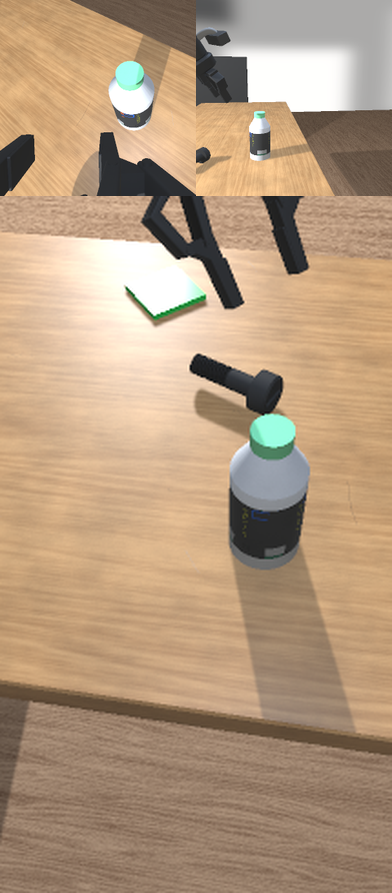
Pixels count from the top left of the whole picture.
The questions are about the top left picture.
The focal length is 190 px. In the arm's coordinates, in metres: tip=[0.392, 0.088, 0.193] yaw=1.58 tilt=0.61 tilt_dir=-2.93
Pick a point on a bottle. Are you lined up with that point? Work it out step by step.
Bottle: pixel (131, 96)
Where the gripper would land if lowered straight down: (106, 168)
Offset right in the picture ≈ 0.046 m
Offset up in the picture ≈ 0.062 m
Picture right, in the arm's axes = (cos(yaw), sin(yaw)) = (cos(1.58), sin(1.58)) = (-0.009, 1.000)
Picture up, in the arm's axes = (-sin(yaw), cos(yaw)) = (-1.000, -0.009)
Move = offset right * picture right + offset up * picture up = 0.046 * (-0.009, 1.000) + 0.062 * (-1.000, -0.009) = (-0.062, 0.045) m
Goal = tip + move = (0.392, 0.088) + (-0.062, 0.045) = (0.330, 0.133) m
Length of the move = sqrt((-0.062)^2 + 0.045^2) = 0.077 m
Lined up (within 0.02 m)? 0.077 >= 0.02, so no
